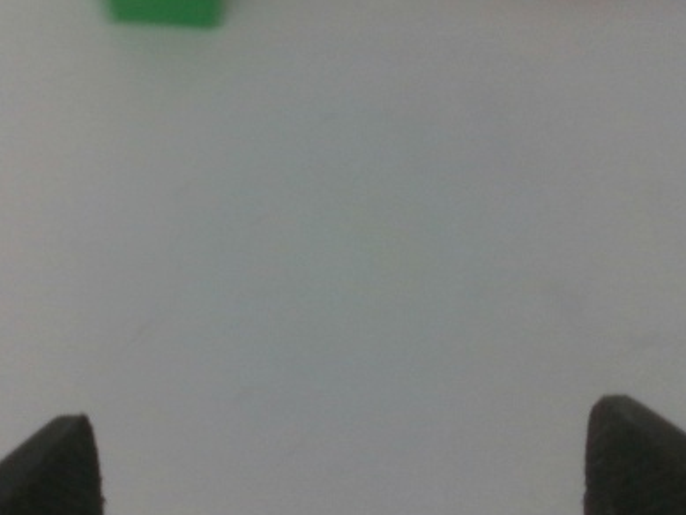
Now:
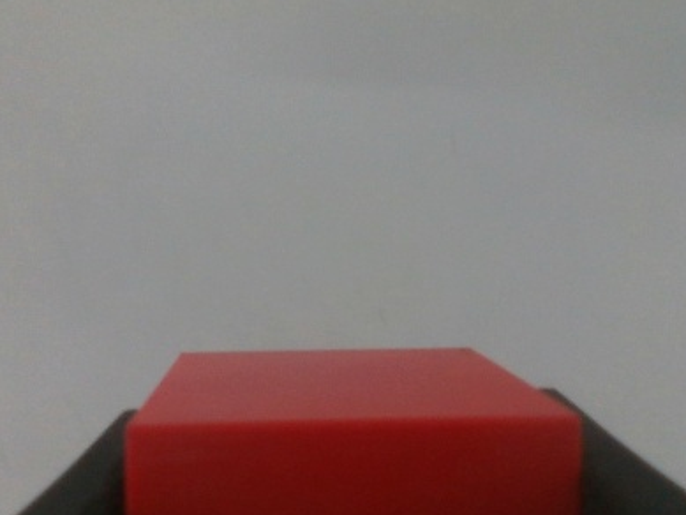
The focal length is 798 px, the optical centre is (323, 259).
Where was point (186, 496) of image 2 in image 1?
moved
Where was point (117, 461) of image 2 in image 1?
on the gripper
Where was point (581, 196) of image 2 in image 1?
out of view
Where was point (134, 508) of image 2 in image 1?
on the gripper
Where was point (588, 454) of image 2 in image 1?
on the gripper
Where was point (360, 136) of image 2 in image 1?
out of view
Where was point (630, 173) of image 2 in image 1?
out of view
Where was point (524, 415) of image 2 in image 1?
on the gripper
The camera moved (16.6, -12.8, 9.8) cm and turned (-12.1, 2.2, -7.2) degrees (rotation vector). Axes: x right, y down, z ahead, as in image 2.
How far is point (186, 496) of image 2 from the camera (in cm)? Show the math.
In image 1: it moved, so can't triangulate
Depth ≈ 9.7 cm
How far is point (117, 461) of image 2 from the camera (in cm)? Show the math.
In image 1: it moves with the camera, so can't triangulate
Depth ≈ 9.8 cm
